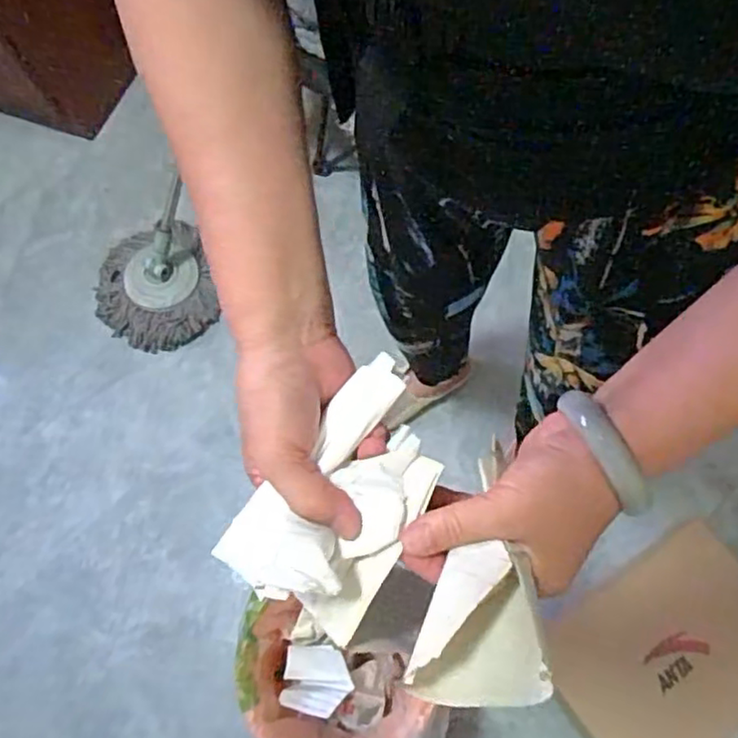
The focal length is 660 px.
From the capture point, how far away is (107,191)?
1.456 metres

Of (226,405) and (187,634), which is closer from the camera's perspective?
(187,634)

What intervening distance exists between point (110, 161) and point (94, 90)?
5.89 inches

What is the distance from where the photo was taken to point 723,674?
38.24 inches

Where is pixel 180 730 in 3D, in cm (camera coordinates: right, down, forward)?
(-31.9, 61.1, 111.1)

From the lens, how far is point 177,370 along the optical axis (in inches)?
52.42

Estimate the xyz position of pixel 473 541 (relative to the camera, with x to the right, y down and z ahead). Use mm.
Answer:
(53, 88, 335)

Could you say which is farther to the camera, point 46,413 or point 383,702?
point 46,413

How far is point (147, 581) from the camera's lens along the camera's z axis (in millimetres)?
1199

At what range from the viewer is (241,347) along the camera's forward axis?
0.351m

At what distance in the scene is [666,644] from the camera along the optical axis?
98.1 cm

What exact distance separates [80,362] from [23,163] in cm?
48.6

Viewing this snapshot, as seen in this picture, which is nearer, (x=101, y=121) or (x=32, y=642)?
(x=32, y=642)

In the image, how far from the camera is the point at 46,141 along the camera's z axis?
1464 mm

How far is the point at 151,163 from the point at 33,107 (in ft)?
0.949

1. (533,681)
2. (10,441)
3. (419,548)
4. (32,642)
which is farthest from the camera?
(10,441)

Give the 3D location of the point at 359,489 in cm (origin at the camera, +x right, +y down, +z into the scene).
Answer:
(-0.5, 6.5, 35.5)

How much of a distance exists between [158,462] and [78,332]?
0.336 m

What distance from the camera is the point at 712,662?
0.974 metres

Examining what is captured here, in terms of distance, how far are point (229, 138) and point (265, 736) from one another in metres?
0.798

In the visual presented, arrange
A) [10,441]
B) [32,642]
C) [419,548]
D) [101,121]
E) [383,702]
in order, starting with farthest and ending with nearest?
1. [101,121]
2. [10,441]
3. [32,642]
4. [383,702]
5. [419,548]

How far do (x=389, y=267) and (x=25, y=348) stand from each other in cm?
97.0

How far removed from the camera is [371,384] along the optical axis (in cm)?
36.6
